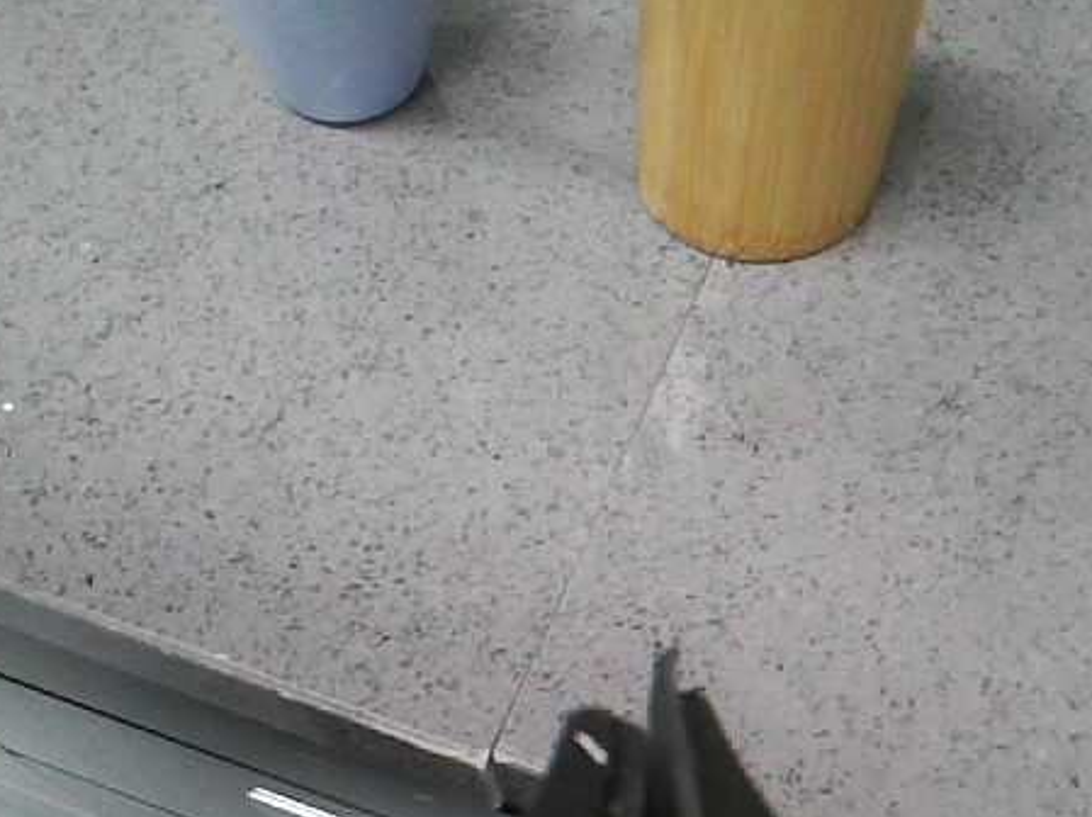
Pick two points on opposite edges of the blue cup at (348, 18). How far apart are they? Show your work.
Physical size ≈ 6.2 cm
Opposite edges: (232, 18), (429, 18)
Apparent size = 429 − 232 = 197 px
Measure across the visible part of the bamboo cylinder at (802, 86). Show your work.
Physical size ≈ 7.5 cm
Opposite edges: (640, 86), (901, 86)
Apparent size = 901 − 640 = 261 px
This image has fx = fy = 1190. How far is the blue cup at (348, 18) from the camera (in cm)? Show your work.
Distance = focal length × physical size ÷ apparent size = 1190 × 6.2 ÷ 197 = 37.5 cm
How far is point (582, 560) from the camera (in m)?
0.328
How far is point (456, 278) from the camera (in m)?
0.382
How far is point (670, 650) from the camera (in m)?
0.303
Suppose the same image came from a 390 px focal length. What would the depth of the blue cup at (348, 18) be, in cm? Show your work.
Distance = focal length × physical size ÷ apparent size = 390 × 6.2 ÷ 197 = 12.3 cm
